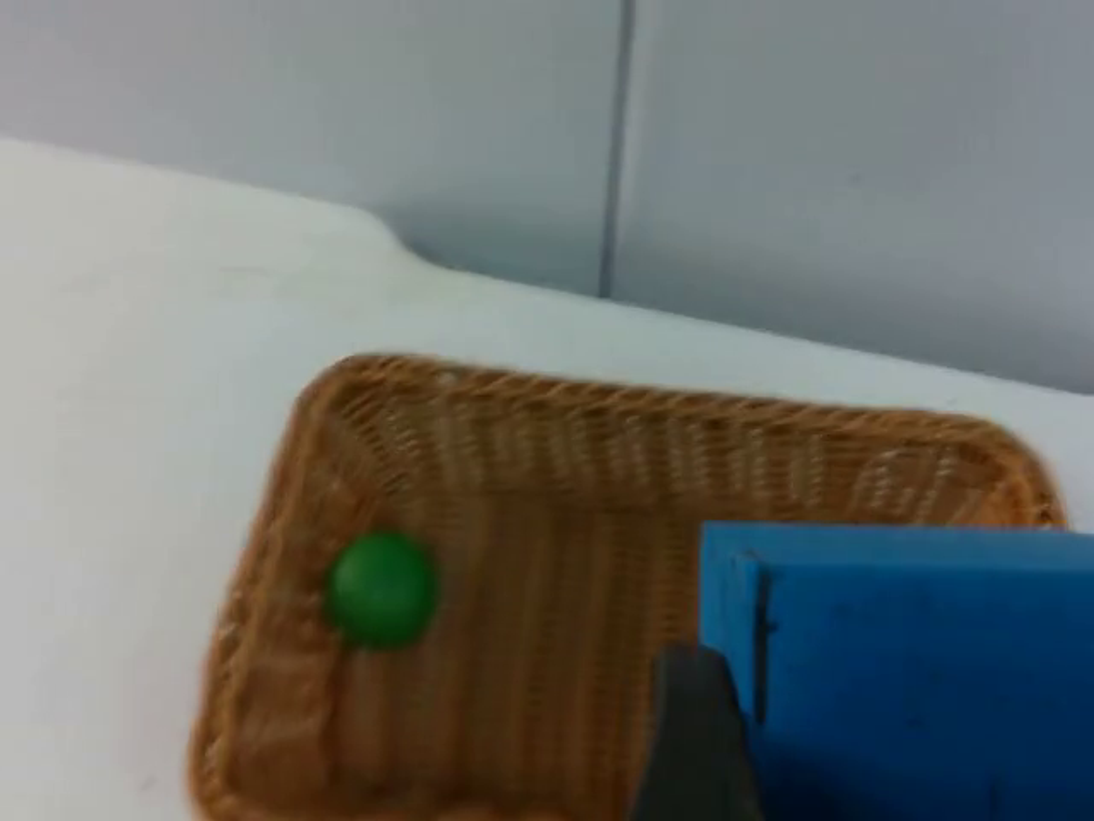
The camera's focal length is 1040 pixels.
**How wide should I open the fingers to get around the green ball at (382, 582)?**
4.0 centimetres.

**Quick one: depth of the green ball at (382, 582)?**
38.7 centimetres.

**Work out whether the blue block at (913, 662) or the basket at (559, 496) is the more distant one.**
The basket.

